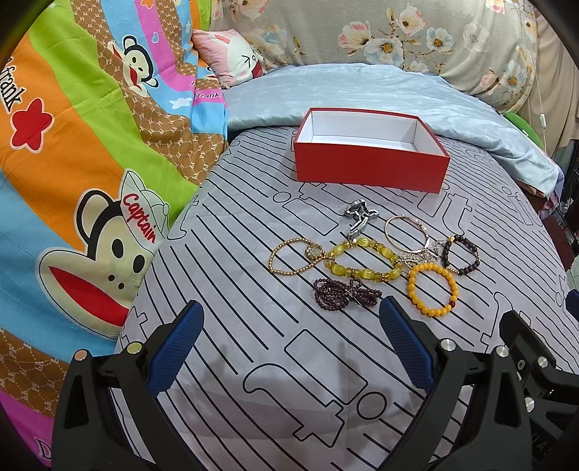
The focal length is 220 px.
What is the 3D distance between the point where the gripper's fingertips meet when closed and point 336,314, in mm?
88

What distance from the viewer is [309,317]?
198mm

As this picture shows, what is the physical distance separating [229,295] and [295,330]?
7.8 cm

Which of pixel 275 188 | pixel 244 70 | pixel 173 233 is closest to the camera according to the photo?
pixel 173 233

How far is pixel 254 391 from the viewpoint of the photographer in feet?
0.505

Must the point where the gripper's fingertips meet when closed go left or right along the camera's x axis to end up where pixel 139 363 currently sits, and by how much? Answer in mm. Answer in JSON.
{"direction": "left", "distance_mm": 54}

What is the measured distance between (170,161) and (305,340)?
1.364ft

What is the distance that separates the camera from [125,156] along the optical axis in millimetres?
241

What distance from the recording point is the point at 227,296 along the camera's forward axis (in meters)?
0.220

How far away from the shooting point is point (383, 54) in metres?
0.816

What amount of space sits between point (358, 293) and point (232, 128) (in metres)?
0.476

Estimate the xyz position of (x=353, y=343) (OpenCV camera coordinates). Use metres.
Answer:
(0.056, 0.095, 0.175)

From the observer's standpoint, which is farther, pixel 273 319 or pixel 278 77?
pixel 278 77

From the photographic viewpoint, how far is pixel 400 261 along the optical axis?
21.9cm

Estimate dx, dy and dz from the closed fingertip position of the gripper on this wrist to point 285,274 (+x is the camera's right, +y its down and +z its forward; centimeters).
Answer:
(-0.4, 0.6, 10.1)

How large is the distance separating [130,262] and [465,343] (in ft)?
1.285

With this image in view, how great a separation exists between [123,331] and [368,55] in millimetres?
1403

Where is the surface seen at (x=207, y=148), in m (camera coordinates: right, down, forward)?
(-0.191, -0.201, 0.463)

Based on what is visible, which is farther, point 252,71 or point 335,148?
point 252,71

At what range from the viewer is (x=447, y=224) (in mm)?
247

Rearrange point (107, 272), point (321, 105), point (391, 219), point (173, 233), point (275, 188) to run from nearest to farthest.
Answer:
point (107, 272)
point (391, 219)
point (173, 233)
point (275, 188)
point (321, 105)

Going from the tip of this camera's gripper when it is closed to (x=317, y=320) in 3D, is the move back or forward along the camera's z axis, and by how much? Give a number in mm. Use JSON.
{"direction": "forward", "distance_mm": 64}

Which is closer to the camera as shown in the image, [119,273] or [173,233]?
[119,273]

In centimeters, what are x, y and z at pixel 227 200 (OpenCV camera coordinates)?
(-9.2, -5.2, 32.0)

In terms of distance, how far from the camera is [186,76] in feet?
1.725

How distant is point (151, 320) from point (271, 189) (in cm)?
24.3

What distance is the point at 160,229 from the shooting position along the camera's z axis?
30.8cm
